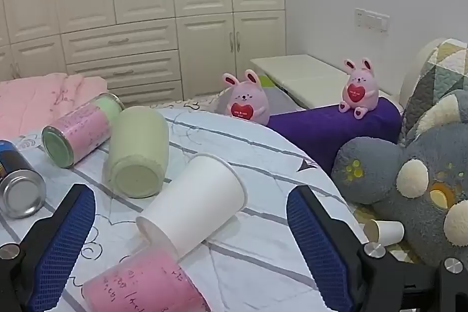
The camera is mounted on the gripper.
**Edge to edge, how wide is the pink can @ (80, 131)?
Options: 6.2 cm | 3.1 cm**
6.2 cm

**What's the distance between the grey plush @ (451, 150) and the white paper cup @ (207, 194)?
Options: 60.5 cm | 34.3 cm | 106.5 cm | 19.5 cm**
60.5 cm

**Of the grey plush @ (451, 150) and the pink can @ (80, 131), which sits deeper in the scene?
Options: the pink can | the grey plush**
the grey plush

**Give me the range from the camera to the white paper cup @ (207, 194).
Options: 26.0 cm | 44.2 cm | 127.4 cm | 75.0 cm**
26.0 cm

